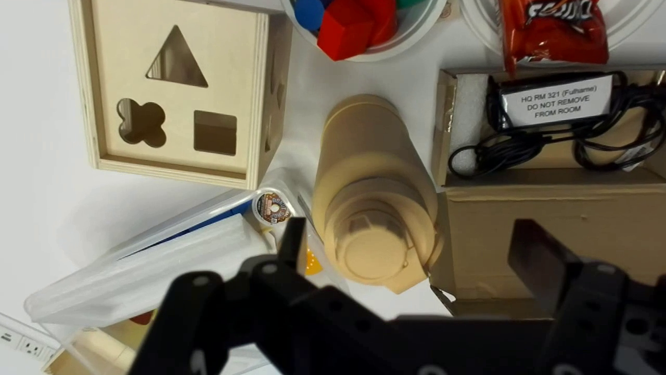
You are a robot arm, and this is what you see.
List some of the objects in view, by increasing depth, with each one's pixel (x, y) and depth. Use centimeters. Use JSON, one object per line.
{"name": "tan bottle", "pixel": [374, 208], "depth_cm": 22.1}
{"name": "wooden shape sorter box", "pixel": [181, 89], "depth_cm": 30.7}
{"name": "red block", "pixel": [345, 32], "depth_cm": 32.0}
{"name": "white bowl", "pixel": [414, 22], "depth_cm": 35.7}
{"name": "red chip bag", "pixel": [568, 30], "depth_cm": 36.0}
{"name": "black power adapter", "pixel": [525, 116], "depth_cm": 40.3}
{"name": "cardboard box", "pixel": [617, 218], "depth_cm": 41.7}
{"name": "clear plastic container", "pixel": [79, 310], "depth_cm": 42.0}
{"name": "white power strip", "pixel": [14, 335], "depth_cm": 60.3}

